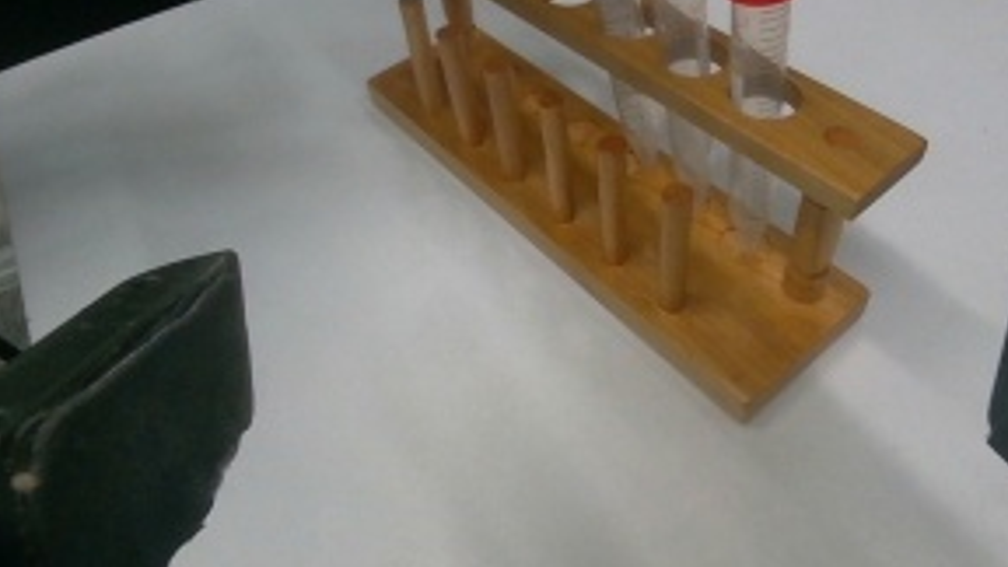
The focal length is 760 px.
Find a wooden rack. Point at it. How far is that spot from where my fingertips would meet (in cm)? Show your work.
Where the fingertips would meet: pixel (601, 281), depth ≈ 11.2 cm
Wooden rack: pixel (740, 313), depth ≈ 26.7 cm
Ahead = object depth − fingertip depth = 26.7 − 11.2 = 15.5 cm
Right of the fingertips ≈ 6.1 cm
Down from the fingertips ≈ 2.0 cm
Distance = √(ahead² + right² + down²) = √(15.5² + 6.1² + 2.0²) = 16.8 cm
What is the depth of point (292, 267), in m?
0.317
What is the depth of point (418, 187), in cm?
34.3
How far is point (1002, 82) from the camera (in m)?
0.359
